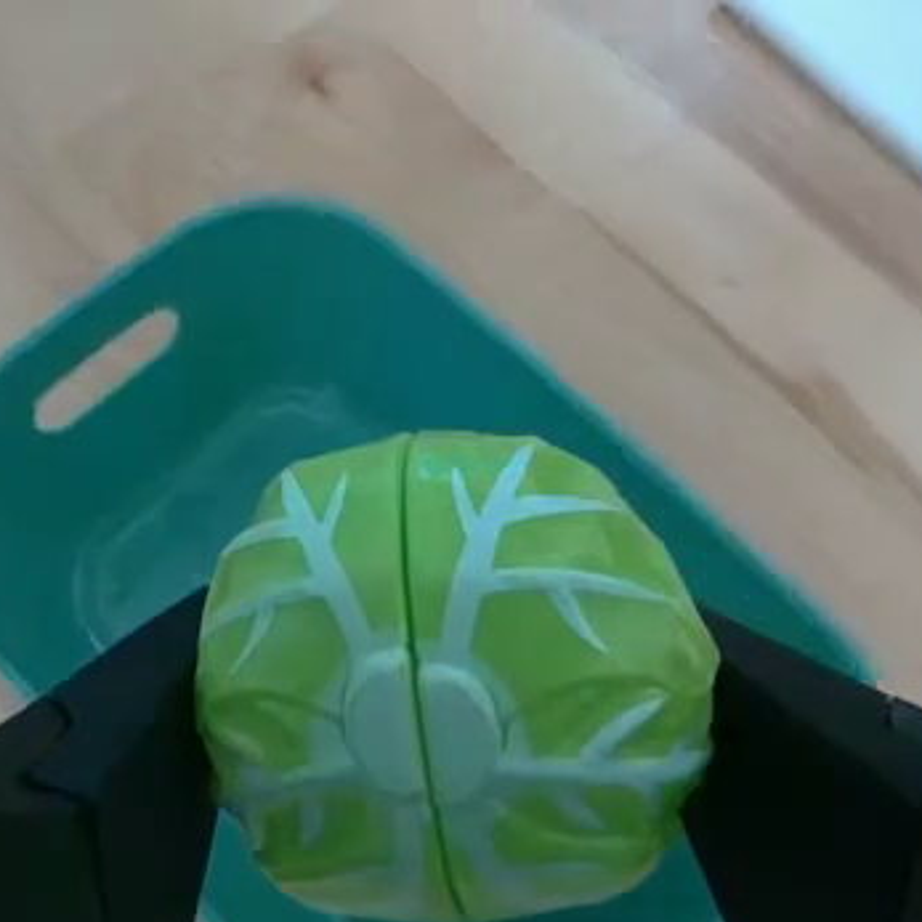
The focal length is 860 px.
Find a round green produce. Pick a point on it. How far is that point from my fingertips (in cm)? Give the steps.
Where the fingertips would meet: at (453, 637), depth ≈ 11.0 cm
Round green produce: at (458, 665), depth ≈ 7.5 cm
Ahead = object depth - fingertip depth = 7.5 - 11.0 = -3.5 cm
Right of the fingertips ≈ -0.3 cm
Down from the fingertips ≈ -0.4 cm
Total distance = √(ahead² + right² + down²) = √((-3.5)² + (-0.3)² + (-0.4)²) = 3.5 cm
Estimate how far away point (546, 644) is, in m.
0.074
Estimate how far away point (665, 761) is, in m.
0.075
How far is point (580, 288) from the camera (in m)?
0.224
